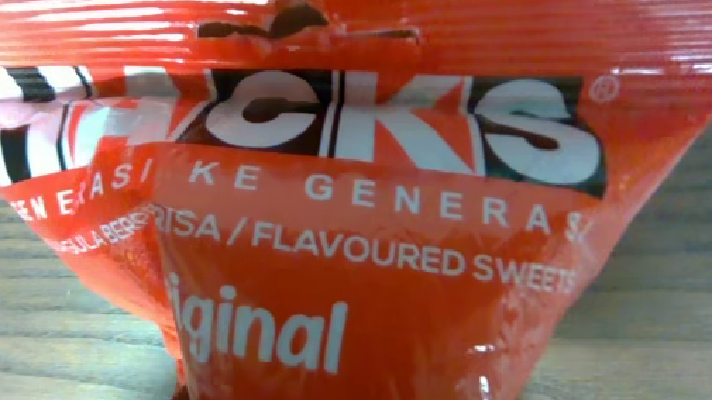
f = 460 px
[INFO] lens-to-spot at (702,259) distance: 9 cm
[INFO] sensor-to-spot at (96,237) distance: 7 cm
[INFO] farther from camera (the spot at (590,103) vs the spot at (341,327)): the spot at (590,103)
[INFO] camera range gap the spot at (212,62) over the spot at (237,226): 2 cm
